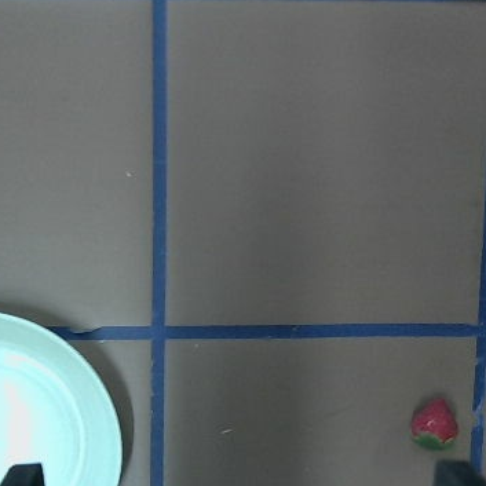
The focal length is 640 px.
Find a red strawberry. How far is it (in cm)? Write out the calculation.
Location: (435, 428)
Endpoints: (411, 437), (453, 416)
Apparent size = √((453 − 411)² + (437 − 416)²) = 47 px
Real size ≈ 3.3 cm
Distance from the camera = focal length × real size ÷ apparent size = 640 × 3.3 ÷ 47 = 44.9 cm
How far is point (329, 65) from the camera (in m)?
0.45
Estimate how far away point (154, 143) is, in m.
0.45
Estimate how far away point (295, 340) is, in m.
0.47
